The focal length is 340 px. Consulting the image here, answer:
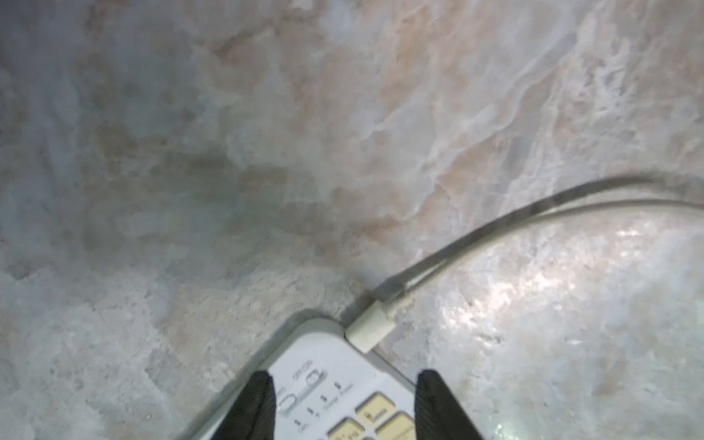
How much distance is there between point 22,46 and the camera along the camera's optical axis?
0.318 ft

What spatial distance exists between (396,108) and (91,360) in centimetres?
15.3

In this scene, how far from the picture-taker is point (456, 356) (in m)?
0.131

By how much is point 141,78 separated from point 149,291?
0.072 metres

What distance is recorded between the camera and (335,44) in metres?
0.093

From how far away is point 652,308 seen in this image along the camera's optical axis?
0.395 ft

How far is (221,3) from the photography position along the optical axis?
9.1 centimetres

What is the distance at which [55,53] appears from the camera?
0.097 m

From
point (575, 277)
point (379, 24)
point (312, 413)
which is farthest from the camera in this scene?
point (312, 413)

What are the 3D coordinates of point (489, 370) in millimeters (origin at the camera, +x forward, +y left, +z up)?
(133, -51, -53)

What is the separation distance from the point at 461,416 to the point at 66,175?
0.451 ft

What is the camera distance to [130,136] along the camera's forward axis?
4.17 inches

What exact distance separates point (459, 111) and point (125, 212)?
115 millimetres

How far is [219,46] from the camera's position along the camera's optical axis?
3.73 inches

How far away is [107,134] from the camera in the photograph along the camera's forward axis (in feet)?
0.347

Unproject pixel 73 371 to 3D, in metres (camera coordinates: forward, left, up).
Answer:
(0.143, 0.117, -0.059)

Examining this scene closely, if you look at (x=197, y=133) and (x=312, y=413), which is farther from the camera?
(x=312, y=413)

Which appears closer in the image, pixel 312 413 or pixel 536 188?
pixel 536 188

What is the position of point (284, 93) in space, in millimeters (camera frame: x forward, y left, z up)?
(99, 21, 35)

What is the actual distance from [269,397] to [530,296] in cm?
9.0

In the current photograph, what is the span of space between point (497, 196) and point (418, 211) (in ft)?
0.082

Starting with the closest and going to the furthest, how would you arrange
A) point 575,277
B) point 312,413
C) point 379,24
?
point 379,24, point 575,277, point 312,413
